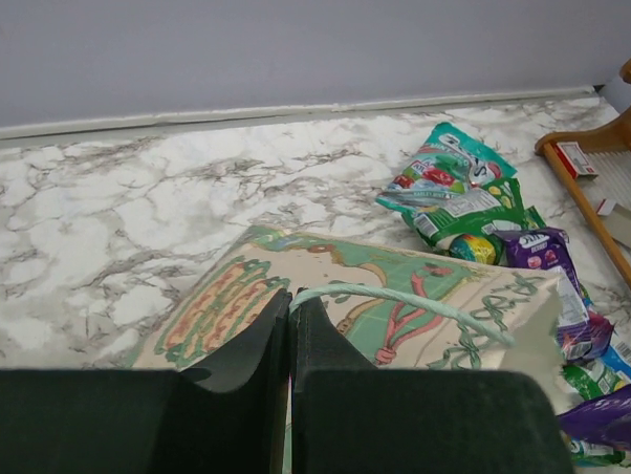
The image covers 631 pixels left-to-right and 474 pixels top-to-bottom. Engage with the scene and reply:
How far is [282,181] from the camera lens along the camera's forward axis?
545 mm

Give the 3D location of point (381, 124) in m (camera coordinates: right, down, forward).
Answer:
(0.101, -0.174, 0.639)

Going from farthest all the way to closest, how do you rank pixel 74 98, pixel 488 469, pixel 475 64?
pixel 475 64, pixel 74 98, pixel 488 469

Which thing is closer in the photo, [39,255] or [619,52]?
[39,255]

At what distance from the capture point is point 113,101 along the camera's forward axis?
1.810ft

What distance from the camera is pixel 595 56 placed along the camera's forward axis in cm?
73.4

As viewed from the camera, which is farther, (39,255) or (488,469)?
(39,255)

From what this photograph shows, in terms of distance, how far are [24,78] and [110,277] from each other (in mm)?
275

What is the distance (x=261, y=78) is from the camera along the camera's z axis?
1.918ft

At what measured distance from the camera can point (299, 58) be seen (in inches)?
22.67

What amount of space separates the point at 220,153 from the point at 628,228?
22.57 inches

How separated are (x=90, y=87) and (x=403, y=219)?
43.7cm

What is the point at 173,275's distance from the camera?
0.449 metres

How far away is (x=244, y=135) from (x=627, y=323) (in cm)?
54.9

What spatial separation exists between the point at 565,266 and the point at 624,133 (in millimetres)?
378

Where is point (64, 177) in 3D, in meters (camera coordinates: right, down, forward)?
(-0.308, -0.073, 0.502)

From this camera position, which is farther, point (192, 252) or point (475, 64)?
point (475, 64)

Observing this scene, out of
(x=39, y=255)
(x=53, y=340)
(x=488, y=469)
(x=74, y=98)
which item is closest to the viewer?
(x=488, y=469)

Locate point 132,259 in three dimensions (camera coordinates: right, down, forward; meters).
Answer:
(-0.203, 0.025, 0.453)

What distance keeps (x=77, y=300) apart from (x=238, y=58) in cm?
36.1

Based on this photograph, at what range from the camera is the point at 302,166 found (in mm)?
566

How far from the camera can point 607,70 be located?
0.775 meters

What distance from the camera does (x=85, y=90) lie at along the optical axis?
1.734 feet
